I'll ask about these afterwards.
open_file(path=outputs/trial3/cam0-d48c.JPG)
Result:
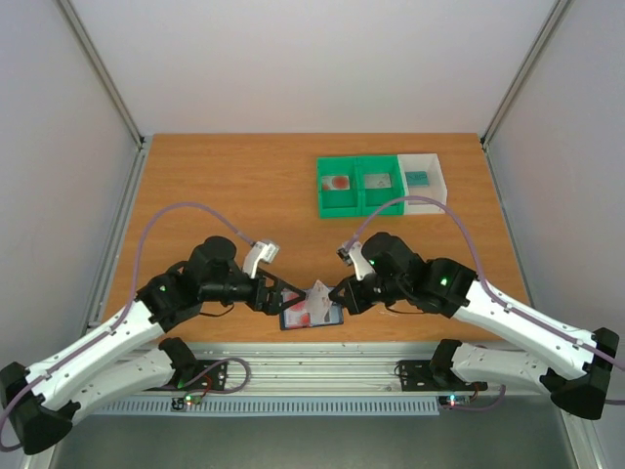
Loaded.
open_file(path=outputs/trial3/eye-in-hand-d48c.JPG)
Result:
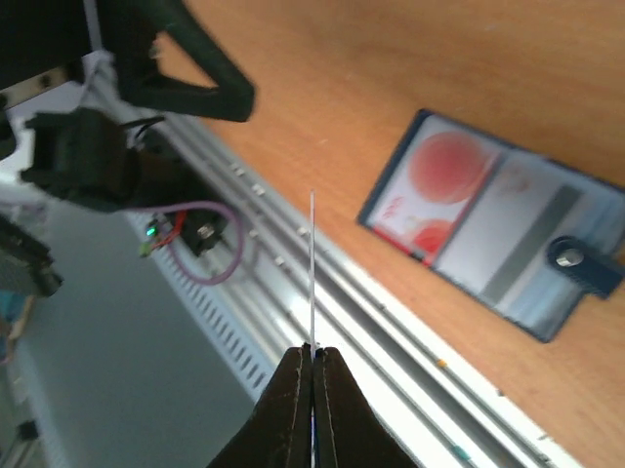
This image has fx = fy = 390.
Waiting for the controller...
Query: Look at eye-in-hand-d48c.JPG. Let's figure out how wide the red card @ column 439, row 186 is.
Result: 2.4 in
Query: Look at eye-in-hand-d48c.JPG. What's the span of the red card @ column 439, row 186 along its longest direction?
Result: 3.7 in
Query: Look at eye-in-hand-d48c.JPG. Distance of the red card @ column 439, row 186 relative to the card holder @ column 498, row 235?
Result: 2.1 in
